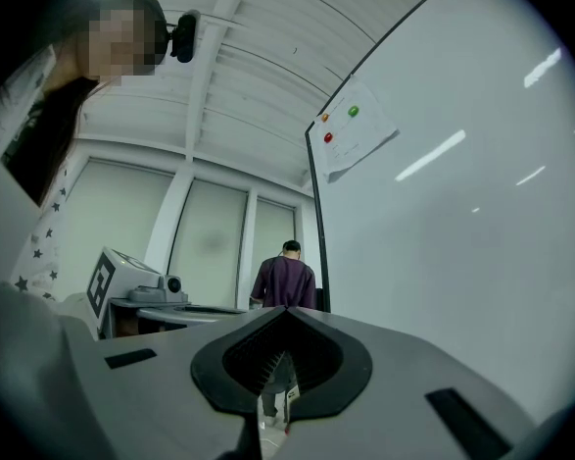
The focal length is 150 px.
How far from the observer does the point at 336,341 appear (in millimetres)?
55

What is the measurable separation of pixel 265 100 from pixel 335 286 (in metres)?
1.92

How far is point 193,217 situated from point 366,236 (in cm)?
200.0

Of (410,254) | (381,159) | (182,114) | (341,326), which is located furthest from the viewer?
(182,114)

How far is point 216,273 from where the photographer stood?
1.64 metres

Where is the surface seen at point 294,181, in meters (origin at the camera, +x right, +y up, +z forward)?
(0.112, 0.779, 2.331)

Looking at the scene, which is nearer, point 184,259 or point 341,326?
point 341,326

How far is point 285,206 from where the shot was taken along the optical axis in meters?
2.50

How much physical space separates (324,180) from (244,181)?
191.4 cm

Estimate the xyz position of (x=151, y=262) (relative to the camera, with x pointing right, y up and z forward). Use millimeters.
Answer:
(-1402, -332, 1182)

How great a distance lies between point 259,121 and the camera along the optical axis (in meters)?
1.56

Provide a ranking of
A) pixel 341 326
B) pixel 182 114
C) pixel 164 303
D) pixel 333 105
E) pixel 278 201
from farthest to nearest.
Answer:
pixel 278 201 > pixel 182 114 > pixel 333 105 > pixel 164 303 > pixel 341 326

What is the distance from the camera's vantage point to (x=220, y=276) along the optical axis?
1.65 meters

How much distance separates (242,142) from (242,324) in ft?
7.20

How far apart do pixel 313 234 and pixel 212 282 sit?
5.361ft

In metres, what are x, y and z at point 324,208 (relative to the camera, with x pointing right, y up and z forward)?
(0.091, 0.053, 0.354)

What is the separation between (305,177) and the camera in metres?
2.27

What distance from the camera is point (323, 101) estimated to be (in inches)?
52.41

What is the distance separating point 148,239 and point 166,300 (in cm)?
195.4

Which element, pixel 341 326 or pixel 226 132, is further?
pixel 226 132

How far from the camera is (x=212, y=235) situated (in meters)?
1.75

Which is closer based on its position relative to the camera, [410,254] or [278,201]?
[410,254]

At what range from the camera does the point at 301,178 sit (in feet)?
7.80
